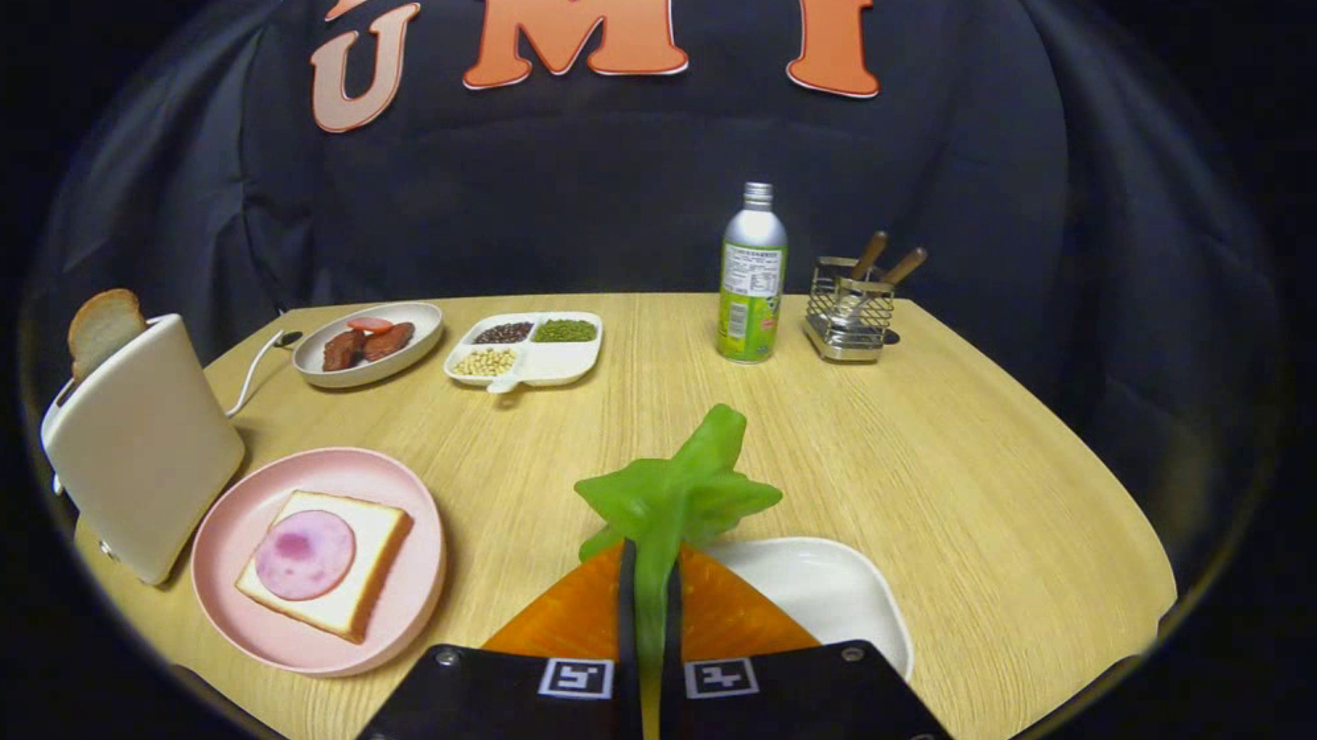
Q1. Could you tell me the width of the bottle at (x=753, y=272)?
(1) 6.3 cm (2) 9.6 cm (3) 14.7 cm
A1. (1) 6.3 cm

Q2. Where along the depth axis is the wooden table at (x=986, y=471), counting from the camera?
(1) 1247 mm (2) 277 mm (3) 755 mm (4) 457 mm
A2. (2) 277 mm

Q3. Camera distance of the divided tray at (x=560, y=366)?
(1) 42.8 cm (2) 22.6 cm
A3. (1) 42.8 cm

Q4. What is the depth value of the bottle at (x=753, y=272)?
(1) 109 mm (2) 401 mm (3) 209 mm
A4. (2) 401 mm

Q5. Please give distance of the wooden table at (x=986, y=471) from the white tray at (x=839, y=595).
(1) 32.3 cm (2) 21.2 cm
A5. (2) 21.2 cm

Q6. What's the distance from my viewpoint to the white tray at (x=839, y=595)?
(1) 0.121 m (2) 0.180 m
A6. (2) 0.180 m

